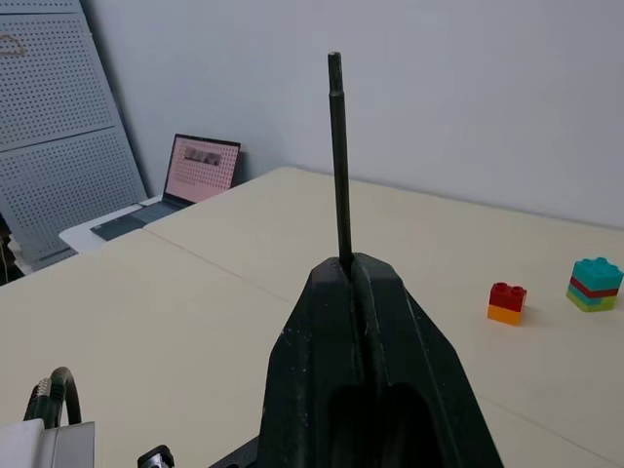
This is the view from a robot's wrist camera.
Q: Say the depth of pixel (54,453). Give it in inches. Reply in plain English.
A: Seen from the camera, pixel (54,453) lies at a depth of 4 inches.
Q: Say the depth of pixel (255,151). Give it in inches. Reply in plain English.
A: Seen from the camera, pixel (255,151) lies at a depth of 37 inches.
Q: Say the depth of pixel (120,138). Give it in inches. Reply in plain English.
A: Seen from the camera, pixel (120,138) lies at a depth of 50 inches.
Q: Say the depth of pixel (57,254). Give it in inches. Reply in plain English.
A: Seen from the camera, pixel (57,254) lies at a depth of 48 inches.
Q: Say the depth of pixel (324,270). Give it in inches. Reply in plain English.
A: Seen from the camera, pixel (324,270) lies at a depth of 3 inches.
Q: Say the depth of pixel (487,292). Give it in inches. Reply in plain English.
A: Seen from the camera, pixel (487,292) lies at a depth of 17 inches.
